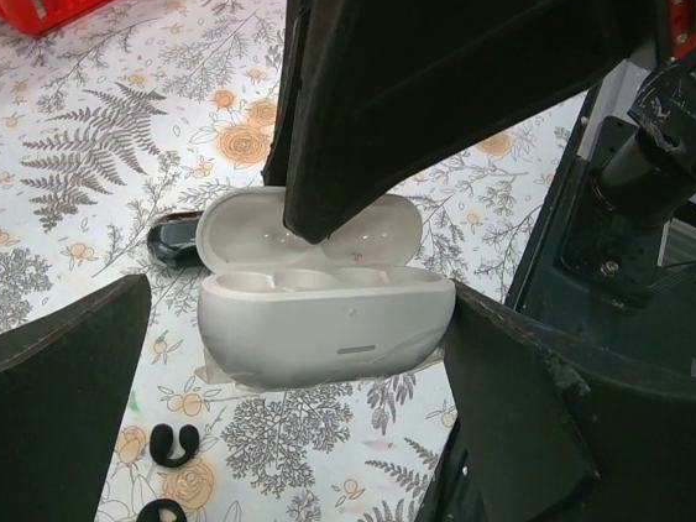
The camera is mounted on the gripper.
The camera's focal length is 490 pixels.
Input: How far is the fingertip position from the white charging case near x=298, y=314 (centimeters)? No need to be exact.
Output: 5 cm
